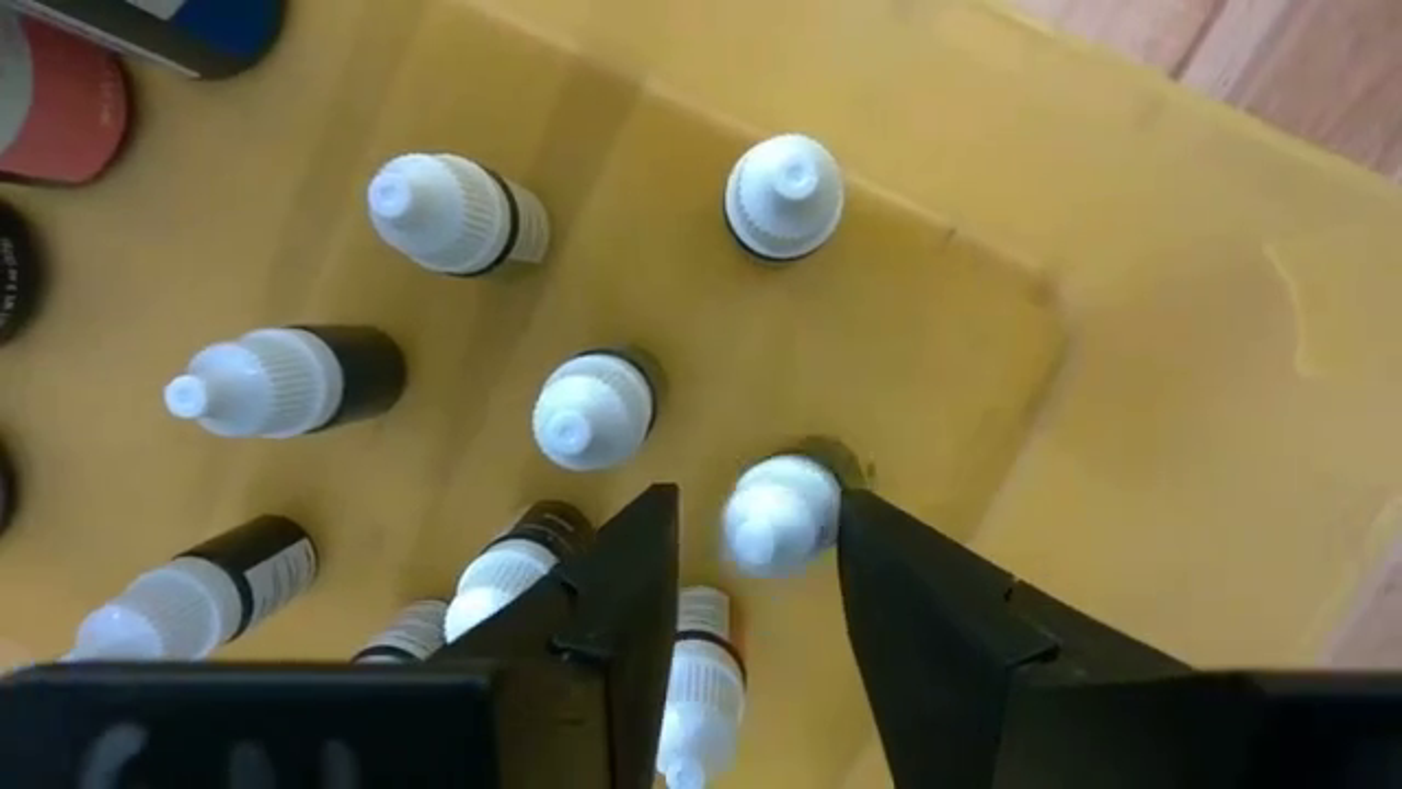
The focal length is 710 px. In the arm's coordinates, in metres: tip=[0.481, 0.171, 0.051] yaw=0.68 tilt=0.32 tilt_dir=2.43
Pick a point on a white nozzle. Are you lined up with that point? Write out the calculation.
White nozzle: at (785, 500)
Going straight down, the gripper lands at: (771, 524)
Offset right in the image ≈ 0.001 m
Offset up in the image ≈ 0.006 m
Image right, in the arm's axes = (cos(yaw), sin(yaw)) = (cos(0.68), sin(0.68)) = (0.778, 0.629)
Image up, in the arm's axes = (-sin(yaw), cos(yaw)) = (-0.629, 0.778)
Move = offset right × image right + offset up × image up = 0.001 × (0.778, 0.629) + 0.006 × (-0.629, 0.778) = (-0.003, 0.005) m
Goal = tip + move = (0.481, 0.171) + (-0.003, 0.005) = (0.478, 0.176) m
Length of the move = √((-0.003)² + 0.005²) = 0.006 m
Lined up (within 0.02 m)? 0.006 < 0.02, so yes
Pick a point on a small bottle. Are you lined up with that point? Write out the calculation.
Small bottle: at (290, 382)
Going straight down, the gripper lands at: (771, 524)
Offset right in the image ≈ -0.074 m
Offset up in the image ≈ 0.023 m
Image right, in the arm's axes = (cos(yaw), sin(yaw)) = (cos(0.68), sin(0.68)) = (0.778, 0.629)
Image up, in the arm's axes = (-sin(yaw), cos(yaw)) = (-0.629, 0.778)
Move = offset right × image right + offset up × image up = -0.074 × (0.778, 0.629) + 0.023 × (-0.629, 0.778) = (-0.072, -0.029) m
Goal = tip + move = (0.481, 0.171) + (-0.072, -0.029) = (0.409, 0.142) m
Length of the move = √((-0.072)² + (-0.029)²) = 0.078 m
Lined up (within 0.02 m)? 0.078 ≥ 0.02, so no
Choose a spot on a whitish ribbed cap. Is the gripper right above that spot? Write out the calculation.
Whitish ribbed cap: at (592, 419)
Going straight down, the gripper lands at: (771, 524)
Offset right in the image ≈ -0.026 m
Offset up in the image ≈ 0.017 m
Image right, in the arm's axes = (cos(yaw), sin(yaw)) = (cos(0.68), sin(0.68)) = (0.778, 0.629)
Image up, in the arm's axes = (-sin(yaw), cos(yaw)) = (-0.629, 0.778)
Move = offset right × image right + offset up × image up = -0.026 × (0.778, 0.629) + 0.017 × (-0.629, 0.778) = (-0.031, -0.003) m
Goal = tip + move = (0.481, 0.171) + (-0.031, -0.003) = (0.450, 0.168) m
Length of the move = √((-0.031)² + (-0.003)²) = 0.031 m
Lined up (within 0.02 m)? 0.031 ≥ 0.02, so no
